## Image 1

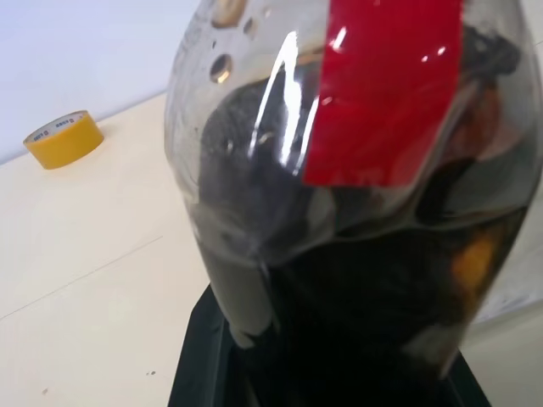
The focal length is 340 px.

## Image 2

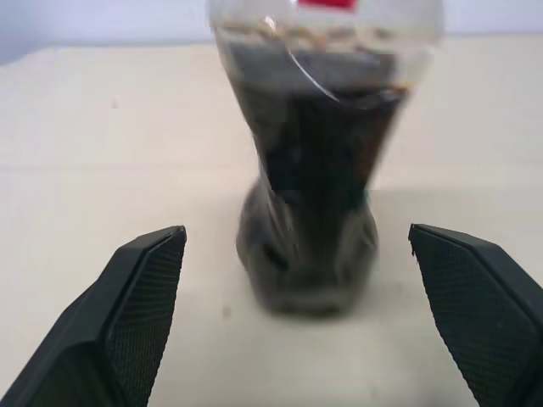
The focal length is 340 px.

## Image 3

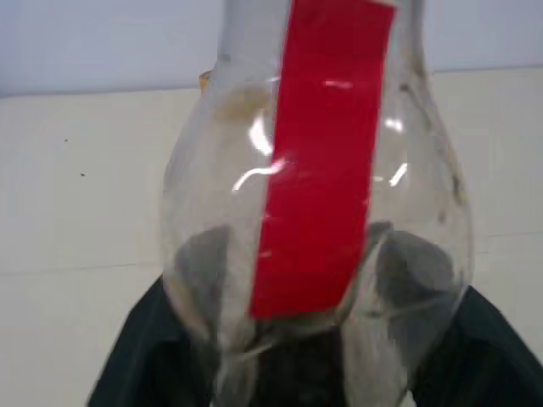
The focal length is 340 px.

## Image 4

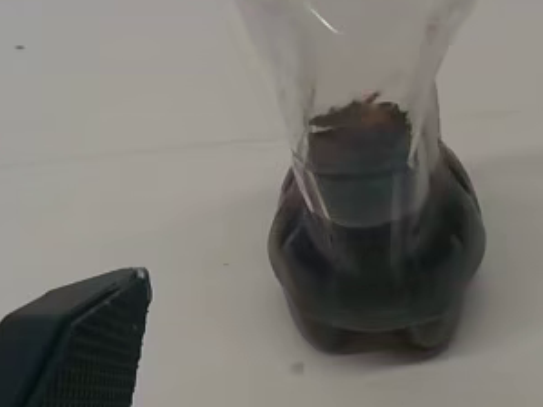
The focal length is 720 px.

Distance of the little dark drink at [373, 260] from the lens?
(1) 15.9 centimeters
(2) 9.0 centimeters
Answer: 1
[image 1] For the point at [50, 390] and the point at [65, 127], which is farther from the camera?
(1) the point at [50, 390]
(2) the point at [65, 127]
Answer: 2
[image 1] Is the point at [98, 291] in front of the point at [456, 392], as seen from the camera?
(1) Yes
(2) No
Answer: 2
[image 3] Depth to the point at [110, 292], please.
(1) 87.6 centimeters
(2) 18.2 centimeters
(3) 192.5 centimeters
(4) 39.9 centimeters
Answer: 2
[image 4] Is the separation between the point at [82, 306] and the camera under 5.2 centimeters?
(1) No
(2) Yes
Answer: 1
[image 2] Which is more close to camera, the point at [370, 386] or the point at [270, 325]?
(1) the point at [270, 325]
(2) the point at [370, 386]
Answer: 2
